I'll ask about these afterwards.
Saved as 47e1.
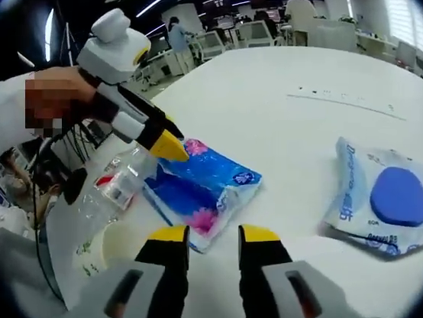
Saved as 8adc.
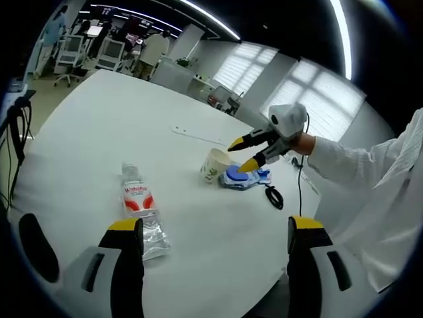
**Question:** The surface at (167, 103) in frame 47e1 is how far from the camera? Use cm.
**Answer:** 44.3cm

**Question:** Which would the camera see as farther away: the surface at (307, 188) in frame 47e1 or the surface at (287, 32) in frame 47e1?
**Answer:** the surface at (287, 32) in frame 47e1

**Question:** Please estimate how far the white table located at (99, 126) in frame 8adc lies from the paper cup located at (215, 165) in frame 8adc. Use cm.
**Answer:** 34.2cm

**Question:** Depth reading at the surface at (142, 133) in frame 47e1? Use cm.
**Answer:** 14.4cm

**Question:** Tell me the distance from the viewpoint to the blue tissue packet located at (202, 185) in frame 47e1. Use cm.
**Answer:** 15.4cm

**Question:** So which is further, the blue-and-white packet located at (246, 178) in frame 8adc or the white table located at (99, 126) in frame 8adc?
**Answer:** the blue-and-white packet

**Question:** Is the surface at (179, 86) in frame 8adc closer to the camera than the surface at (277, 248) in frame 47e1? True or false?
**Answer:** false

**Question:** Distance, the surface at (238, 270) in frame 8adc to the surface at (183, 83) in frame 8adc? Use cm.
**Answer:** 170.9cm

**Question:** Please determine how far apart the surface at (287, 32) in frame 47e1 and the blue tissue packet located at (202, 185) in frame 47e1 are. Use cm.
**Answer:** 308.7cm

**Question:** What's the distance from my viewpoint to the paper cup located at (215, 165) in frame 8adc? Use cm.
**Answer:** 35.3cm

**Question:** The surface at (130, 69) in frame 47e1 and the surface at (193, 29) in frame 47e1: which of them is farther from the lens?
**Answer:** the surface at (193, 29) in frame 47e1

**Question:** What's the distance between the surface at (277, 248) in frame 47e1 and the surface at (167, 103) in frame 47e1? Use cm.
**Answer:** 46.0cm

